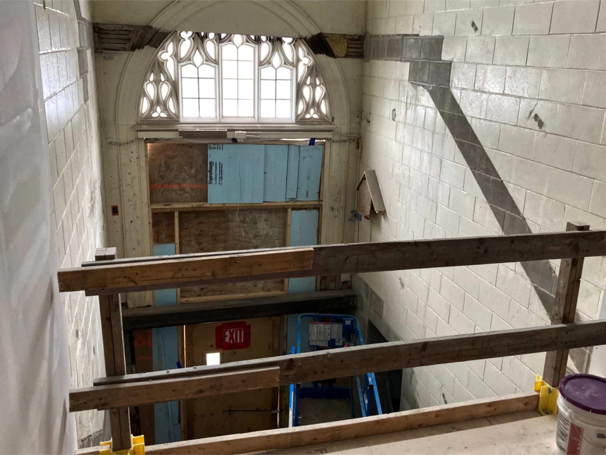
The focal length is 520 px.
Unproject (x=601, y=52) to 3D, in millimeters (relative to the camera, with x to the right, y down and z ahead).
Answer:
(1671, -977, 2884)

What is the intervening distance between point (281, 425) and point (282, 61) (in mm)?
4539

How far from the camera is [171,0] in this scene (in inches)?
221

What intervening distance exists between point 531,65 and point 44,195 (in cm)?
305

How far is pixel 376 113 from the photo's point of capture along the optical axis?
597cm

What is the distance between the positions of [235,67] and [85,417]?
443 cm

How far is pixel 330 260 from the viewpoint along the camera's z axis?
6.35ft

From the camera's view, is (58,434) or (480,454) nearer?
(58,434)

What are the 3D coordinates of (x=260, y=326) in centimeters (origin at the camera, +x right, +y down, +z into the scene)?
(-57, 134, 704)

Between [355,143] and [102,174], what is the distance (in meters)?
3.00

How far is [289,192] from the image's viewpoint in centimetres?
653

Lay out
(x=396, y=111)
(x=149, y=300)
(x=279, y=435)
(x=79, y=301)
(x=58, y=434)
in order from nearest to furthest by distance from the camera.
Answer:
1. (x=58, y=434)
2. (x=279, y=435)
3. (x=79, y=301)
4. (x=396, y=111)
5. (x=149, y=300)

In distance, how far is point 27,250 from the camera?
4.94 ft

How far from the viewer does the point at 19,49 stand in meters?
1.58

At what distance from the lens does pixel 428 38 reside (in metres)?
4.70

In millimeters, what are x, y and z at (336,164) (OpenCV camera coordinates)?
(425, -787, 6533)

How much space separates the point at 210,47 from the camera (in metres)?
5.97

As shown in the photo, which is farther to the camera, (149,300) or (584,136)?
(149,300)

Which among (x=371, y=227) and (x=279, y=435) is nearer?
(x=279, y=435)

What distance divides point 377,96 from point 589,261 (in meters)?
3.49

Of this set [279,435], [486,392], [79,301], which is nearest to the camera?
[279,435]

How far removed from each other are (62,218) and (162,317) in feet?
13.6

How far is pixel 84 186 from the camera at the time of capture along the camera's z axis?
3630 mm
